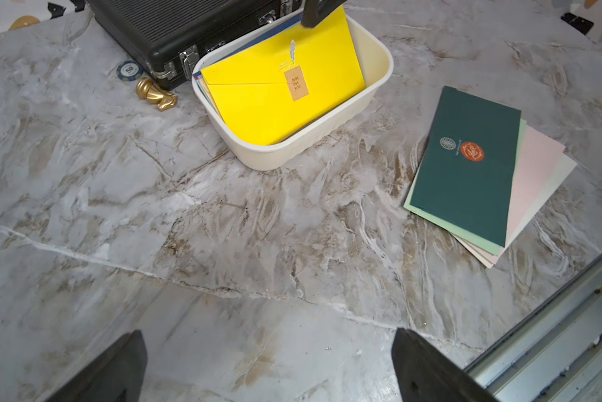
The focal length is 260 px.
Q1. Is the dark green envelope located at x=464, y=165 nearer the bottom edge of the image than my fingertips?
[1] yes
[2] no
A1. 2

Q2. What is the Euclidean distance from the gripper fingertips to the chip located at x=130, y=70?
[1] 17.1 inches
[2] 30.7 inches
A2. 1

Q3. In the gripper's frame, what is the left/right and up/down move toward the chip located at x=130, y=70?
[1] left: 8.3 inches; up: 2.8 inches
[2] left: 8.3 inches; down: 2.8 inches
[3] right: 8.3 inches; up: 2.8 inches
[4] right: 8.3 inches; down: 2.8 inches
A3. 1

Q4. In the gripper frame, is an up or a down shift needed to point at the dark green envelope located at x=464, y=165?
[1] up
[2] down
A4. 2

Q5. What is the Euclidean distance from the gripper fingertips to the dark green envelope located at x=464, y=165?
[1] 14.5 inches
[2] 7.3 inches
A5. 1

